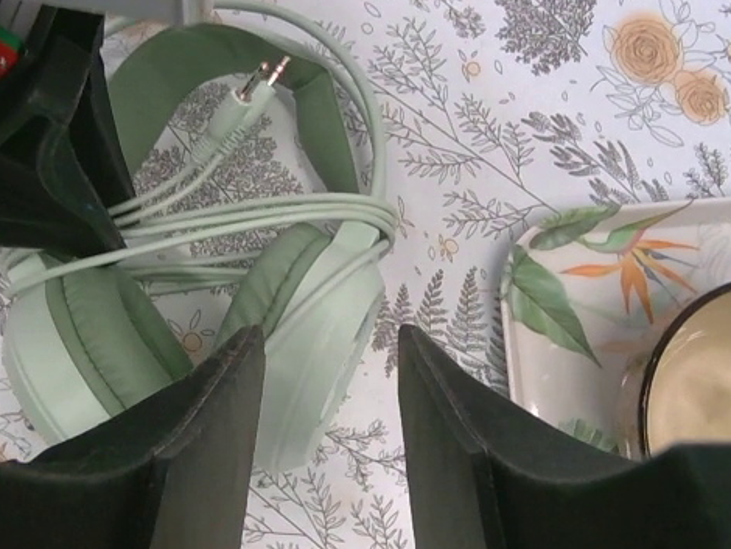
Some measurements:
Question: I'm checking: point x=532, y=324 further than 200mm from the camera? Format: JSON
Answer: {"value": true}

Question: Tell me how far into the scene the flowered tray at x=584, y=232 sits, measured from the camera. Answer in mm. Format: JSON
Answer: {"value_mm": 328}

